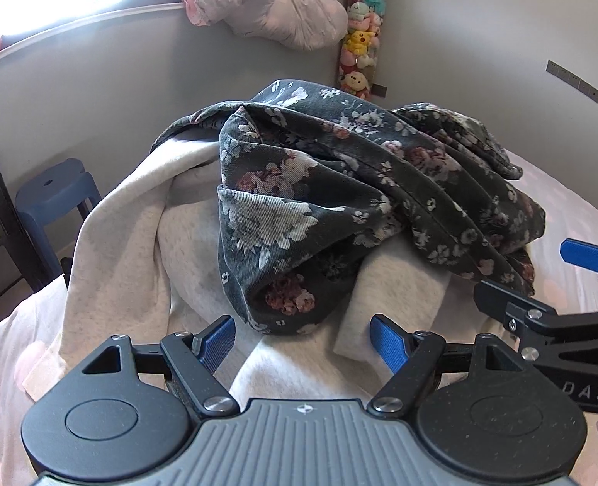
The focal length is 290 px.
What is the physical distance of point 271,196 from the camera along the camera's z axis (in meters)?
0.143

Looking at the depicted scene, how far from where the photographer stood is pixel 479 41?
1.162 metres

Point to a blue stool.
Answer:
(55, 194)

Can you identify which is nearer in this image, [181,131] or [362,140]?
[362,140]

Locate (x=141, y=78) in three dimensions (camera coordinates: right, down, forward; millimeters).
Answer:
(-575, -601, 807)

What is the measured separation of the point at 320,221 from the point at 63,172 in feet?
2.772

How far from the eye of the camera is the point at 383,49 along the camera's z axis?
1.578 meters

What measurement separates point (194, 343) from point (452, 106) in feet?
6.517

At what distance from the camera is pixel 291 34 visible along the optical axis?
112.0cm

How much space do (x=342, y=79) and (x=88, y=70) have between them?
1564 millimetres

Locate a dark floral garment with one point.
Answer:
(341, 194)

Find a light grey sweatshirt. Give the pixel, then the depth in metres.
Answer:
[140,241], 0.222 metres

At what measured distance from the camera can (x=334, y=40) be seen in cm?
132.5

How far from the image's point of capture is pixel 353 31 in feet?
4.728

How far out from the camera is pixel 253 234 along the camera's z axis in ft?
0.470

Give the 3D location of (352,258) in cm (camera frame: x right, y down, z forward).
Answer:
(3.1, 0.9, 16.7)

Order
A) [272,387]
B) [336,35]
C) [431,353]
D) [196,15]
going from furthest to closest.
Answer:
1. [336,35]
2. [196,15]
3. [272,387]
4. [431,353]

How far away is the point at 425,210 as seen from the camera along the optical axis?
0.529 ft

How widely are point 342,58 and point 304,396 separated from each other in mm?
2005

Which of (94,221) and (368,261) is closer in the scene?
(368,261)
